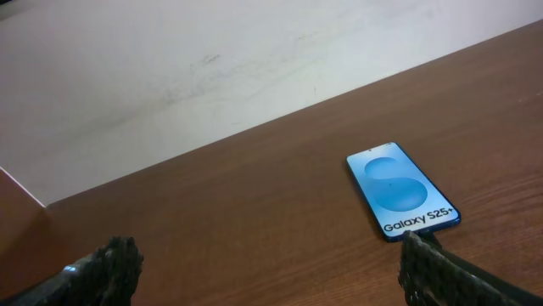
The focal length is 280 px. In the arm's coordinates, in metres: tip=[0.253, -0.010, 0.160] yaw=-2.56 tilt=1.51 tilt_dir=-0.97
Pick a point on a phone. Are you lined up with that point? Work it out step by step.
Phone: pixel (410, 205)
Spot straight below the gripper: below the picture
Offset right in the picture: about 0.102 m
Offset up in the picture: about 0.165 m
Picture right, in the arm's axes = (cos(yaw), sin(yaw)) = (cos(-2.56), sin(-2.56)) = (-0.836, -0.549)
Picture up, in the arm's axes = (-sin(yaw), cos(yaw)) = (0.549, -0.836)
Move = offset right * picture right + offset up * picture up = 0.102 * (-0.836, -0.549) + 0.165 * (0.549, -0.836) = (0.005, -0.194) m
Goal = tip + move = (0.253, -0.010) + (0.005, -0.194) = (0.258, -0.204) m
Distance to move = sqrt(0.005^2 + (-0.194)^2) = 0.194 m
Lined up (within 0.02 m)? 0.194 >= 0.02, so no
